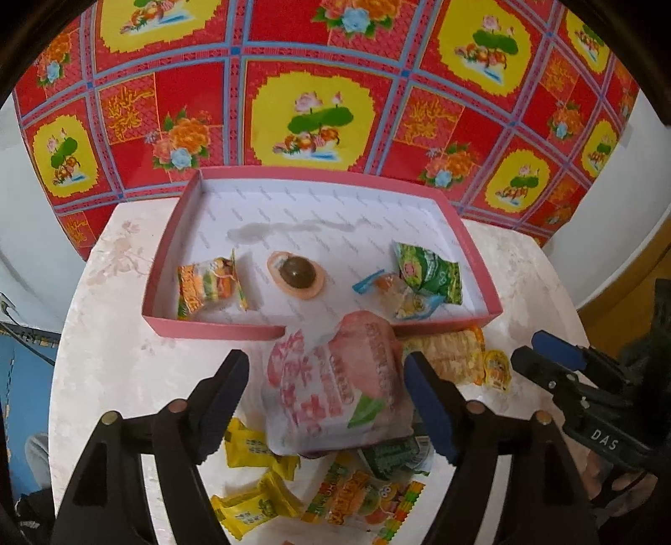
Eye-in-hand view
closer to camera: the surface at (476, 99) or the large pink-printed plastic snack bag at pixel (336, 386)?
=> the large pink-printed plastic snack bag at pixel (336, 386)
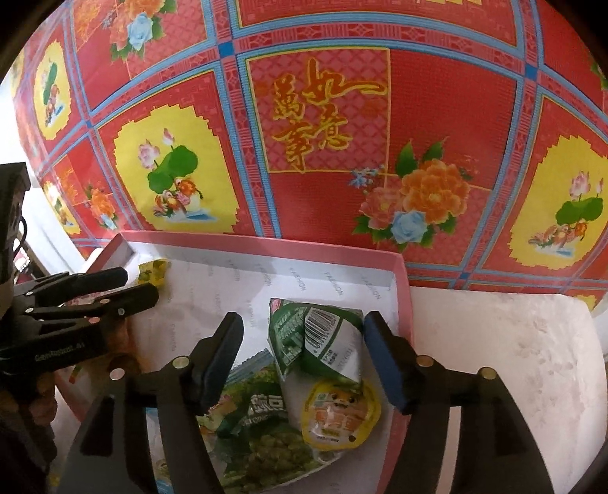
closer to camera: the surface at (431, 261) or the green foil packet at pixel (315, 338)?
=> the green foil packet at pixel (315, 338)
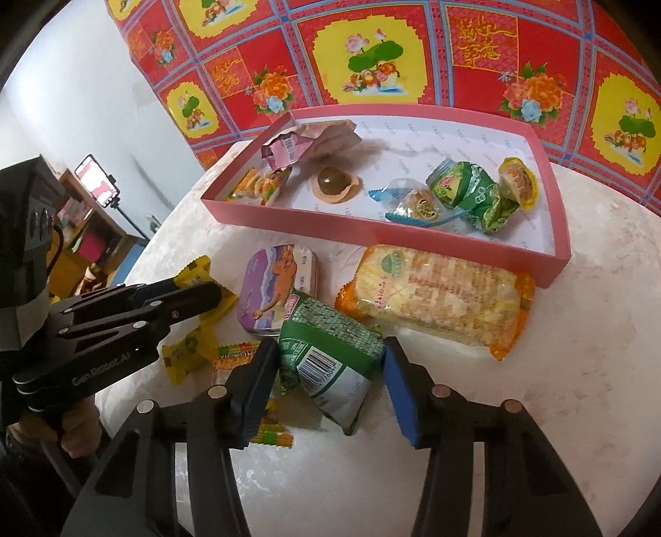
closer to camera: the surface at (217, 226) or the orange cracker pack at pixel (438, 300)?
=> the orange cracker pack at pixel (438, 300)
